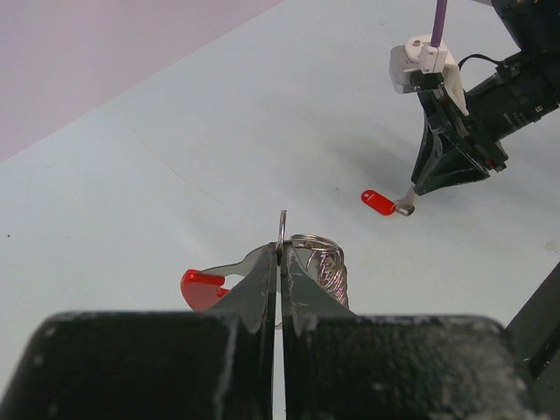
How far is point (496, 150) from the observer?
322mm

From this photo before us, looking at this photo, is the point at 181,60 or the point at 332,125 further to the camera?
the point at 181,60

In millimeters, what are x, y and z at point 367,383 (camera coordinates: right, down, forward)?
(8, 16, 31)

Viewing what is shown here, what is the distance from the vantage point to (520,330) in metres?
0.35

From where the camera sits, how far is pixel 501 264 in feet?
1.26

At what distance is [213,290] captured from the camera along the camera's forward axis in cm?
19.6

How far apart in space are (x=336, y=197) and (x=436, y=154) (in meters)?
0.14

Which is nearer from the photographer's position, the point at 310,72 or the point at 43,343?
the point at 43,343

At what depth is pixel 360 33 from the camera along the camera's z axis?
2.133ft

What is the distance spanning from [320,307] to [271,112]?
1.696 feet

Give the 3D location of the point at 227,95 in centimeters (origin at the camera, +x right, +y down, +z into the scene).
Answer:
(-9.9, -20.6, 60.1)

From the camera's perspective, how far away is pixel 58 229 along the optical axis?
18.90 inches

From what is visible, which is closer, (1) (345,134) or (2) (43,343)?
(2) (43,343)

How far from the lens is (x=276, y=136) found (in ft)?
1.75

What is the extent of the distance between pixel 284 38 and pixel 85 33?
0.35 m

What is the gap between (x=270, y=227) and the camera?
0.45m

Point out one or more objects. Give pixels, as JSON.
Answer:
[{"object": "keyring", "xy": [281, 234]}]

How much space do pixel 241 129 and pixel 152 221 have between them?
20.3 cm
